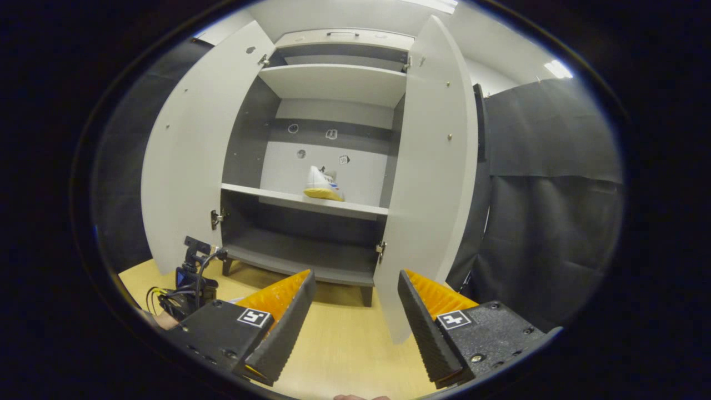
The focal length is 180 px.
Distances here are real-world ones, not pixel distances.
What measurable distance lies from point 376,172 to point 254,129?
490mm

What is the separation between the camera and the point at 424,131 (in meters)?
0.246

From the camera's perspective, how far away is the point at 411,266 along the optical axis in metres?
0.218

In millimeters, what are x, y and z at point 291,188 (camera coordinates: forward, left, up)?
(663, 253, 69)

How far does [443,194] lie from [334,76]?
554 mm

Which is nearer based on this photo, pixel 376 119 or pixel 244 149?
pixel 244 149

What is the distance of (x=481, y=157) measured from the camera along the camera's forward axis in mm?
898

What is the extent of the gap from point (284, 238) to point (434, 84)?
2.071 feet

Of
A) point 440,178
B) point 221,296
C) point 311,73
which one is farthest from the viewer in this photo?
point 311,73

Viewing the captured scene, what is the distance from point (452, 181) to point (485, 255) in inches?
43.15

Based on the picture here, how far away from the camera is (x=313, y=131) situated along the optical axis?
0.635m

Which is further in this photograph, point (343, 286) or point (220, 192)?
point (343, 286)

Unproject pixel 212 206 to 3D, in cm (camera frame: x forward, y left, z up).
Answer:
(35.7, 38.1, -0.8)

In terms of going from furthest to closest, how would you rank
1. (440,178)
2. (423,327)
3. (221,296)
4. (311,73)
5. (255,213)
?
(255,213)
(311,73)
(221,296)
(440,178)
(423,327)

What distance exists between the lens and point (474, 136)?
136mm

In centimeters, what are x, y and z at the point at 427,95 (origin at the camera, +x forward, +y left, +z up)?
(23.3, -12.3, 21.1)

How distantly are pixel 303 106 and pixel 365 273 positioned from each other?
733 millimetres

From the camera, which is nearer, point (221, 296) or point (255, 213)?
point (221, 296)

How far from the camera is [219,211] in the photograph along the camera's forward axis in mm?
386

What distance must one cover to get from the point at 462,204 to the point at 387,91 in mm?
563

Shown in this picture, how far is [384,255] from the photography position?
0.350 meters

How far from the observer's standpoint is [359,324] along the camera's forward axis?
1.130 feet

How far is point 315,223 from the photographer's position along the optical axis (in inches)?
25.02
